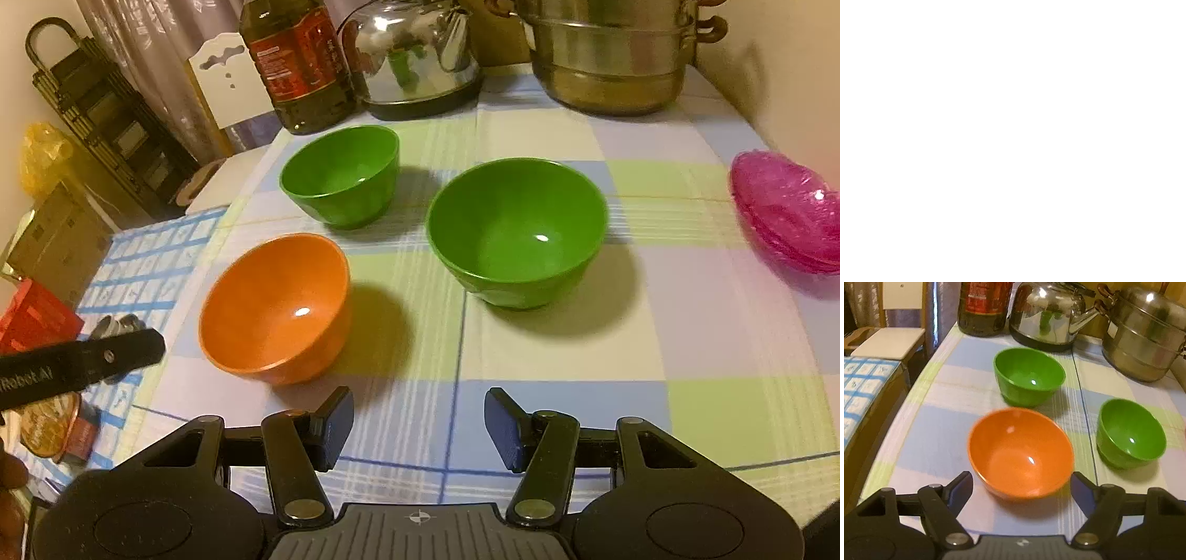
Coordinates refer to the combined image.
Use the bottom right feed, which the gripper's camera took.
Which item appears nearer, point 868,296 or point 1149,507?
point 1149,507

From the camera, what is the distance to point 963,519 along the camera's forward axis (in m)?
0.290

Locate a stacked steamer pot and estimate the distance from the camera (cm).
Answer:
(1147,332), 49.9 cm

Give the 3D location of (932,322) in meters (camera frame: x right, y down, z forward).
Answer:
(-0.652, -0.772, 1.538)

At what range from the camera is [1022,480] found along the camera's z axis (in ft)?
1.119

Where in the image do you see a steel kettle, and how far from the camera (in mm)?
[1049, 315], 567 mm

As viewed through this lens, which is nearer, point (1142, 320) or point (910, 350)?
point (1142, 320)

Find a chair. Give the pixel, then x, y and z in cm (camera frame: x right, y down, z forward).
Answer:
[891,332], at (-83.2, -59.7, 124.0)

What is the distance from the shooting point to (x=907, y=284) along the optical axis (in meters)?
1.101

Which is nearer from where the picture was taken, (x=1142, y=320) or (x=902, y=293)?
(x=1142, y=320)

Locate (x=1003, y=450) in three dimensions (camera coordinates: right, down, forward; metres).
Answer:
(-0.018, 0.048, 0.362)

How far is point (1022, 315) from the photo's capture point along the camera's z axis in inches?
23.29

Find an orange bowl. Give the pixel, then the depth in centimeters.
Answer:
(1021, 452), 36.6 centimeters

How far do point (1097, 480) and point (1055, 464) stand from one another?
10.7cm

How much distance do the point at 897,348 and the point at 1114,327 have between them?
112.4 cm

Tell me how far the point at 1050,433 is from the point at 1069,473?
0.270 feet

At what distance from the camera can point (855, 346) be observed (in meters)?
1.429

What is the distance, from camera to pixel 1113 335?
0.592 meters

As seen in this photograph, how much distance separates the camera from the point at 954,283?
1358mm

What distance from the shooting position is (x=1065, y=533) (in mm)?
298

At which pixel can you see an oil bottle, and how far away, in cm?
(986,287), 51.5 cm

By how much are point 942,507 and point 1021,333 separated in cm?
61.9
